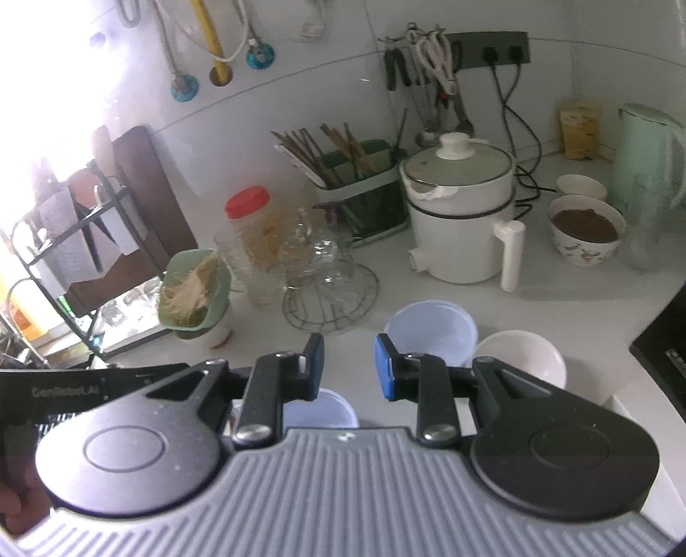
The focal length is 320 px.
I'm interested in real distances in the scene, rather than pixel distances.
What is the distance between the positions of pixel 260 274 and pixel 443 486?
0.553 meters

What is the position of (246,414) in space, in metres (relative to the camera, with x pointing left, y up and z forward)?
(0.023, -0.033, 0.062)

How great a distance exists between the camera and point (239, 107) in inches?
20.78

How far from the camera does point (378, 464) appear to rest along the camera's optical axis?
47 mm

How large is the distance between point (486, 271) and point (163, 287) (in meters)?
0.542

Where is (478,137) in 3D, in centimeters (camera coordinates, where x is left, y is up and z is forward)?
(-31.2, 30.9, 67.7)

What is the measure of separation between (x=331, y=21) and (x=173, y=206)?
476 millimetres

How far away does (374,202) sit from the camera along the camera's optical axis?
0.599 m

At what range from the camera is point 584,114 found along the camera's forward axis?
0.639 metres

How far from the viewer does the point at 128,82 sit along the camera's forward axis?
42.7 centimetres

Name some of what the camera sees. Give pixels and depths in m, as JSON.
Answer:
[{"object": "white bowl", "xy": [521, 356], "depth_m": 0.338}, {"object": "white cooker", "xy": [461, 214], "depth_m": 0.401}]

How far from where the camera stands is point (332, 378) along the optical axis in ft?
1.364

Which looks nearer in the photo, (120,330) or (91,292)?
(91,292)

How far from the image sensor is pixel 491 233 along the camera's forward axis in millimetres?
411

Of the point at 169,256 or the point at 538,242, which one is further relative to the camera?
the point at 169,256

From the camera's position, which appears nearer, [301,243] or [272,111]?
[301,243]

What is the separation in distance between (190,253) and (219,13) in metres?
0.446

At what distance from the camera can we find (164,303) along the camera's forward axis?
476 mm
